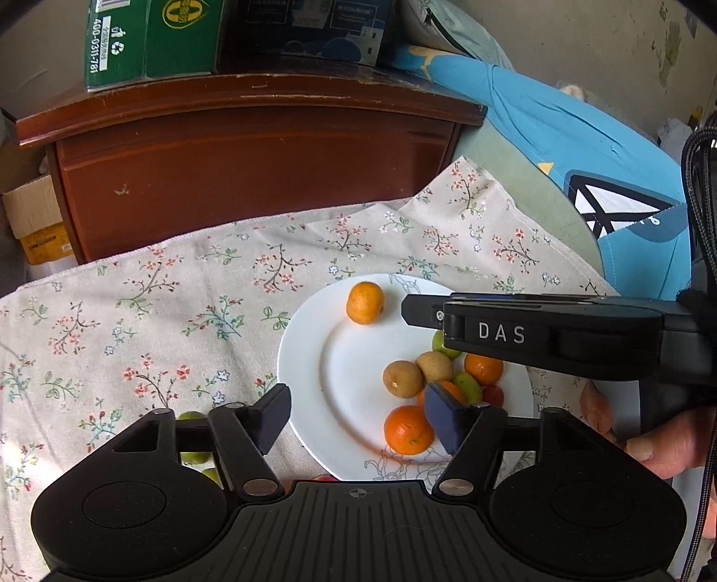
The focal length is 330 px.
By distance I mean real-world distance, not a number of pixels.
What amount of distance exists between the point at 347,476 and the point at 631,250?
30.2cm

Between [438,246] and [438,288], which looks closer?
[438,288]

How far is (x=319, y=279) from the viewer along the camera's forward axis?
30.4cm

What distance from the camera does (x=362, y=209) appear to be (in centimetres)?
38.7

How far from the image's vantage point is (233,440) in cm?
7.8

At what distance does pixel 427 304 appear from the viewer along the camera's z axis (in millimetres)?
183

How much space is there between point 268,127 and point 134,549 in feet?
1.024

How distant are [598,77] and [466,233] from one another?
41.90 inches

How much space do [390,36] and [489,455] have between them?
64.1cm

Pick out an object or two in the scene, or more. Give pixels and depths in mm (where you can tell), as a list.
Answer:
- dark wooden cabinet (251, 151): 278 mm
- blue cushion (582, 148): 246 mm
- white plate (309, 353): 239 mm
- orange (408, 430): 192 mm
- cardboard box (32, 220)

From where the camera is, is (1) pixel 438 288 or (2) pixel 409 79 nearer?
(1) pixel 438 288

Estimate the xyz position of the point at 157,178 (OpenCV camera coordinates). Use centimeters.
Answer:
(-18.4, -11.9, 24.7)

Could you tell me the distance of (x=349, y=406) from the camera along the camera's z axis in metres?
0.224

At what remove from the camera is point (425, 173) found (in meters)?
0.397

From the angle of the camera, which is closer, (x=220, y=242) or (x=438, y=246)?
(x=220, y=242)

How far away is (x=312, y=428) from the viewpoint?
198 mm

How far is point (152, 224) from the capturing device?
277 millimetres

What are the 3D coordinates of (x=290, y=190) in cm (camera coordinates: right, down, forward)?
(-7.3, -12.5, 33.3)
